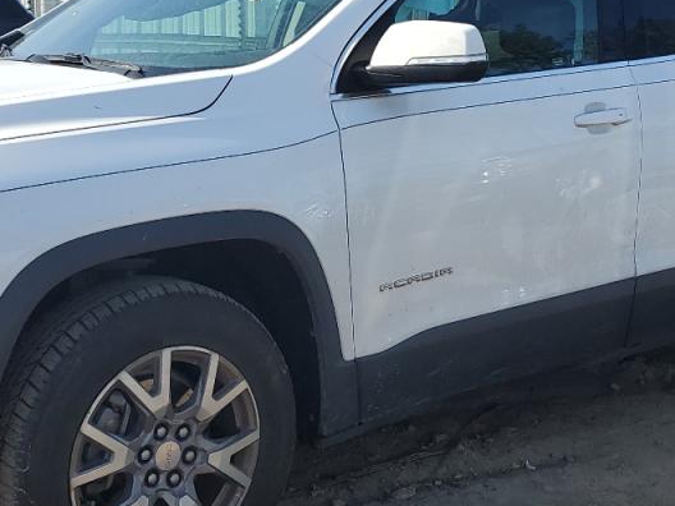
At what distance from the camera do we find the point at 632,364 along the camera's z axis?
18.8ft

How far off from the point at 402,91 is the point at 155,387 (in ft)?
3.79

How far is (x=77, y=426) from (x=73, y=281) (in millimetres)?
390

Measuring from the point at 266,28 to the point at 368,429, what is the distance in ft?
4.01

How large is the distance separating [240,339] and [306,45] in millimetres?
865

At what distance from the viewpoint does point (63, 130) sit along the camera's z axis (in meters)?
3.14

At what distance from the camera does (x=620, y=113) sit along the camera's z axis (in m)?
4.30

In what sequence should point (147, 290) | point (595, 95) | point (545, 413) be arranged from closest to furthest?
point (147, 290) < point (595, 95) < point (545, 413)

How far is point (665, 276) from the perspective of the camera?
4.57 m

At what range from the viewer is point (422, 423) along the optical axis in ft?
16.0

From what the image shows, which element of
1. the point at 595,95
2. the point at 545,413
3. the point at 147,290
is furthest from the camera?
the point at 545,413

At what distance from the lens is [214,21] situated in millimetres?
4015

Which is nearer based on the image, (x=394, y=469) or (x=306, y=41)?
(x=306, y=41)

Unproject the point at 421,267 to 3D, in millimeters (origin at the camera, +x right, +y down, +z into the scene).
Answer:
(241, 43, 3781)

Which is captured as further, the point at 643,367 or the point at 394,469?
the point at 643,367

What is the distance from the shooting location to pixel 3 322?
292 centimetres

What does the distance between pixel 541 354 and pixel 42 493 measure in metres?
1.84

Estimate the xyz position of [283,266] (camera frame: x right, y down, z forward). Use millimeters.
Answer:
(-150, 37, 3554)

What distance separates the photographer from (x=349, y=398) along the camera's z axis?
145 inches

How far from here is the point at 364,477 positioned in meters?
4.38

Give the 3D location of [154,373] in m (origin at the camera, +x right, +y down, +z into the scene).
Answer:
(-0.46, 0.30, 3.21)

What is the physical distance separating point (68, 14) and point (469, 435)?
2.11 meters
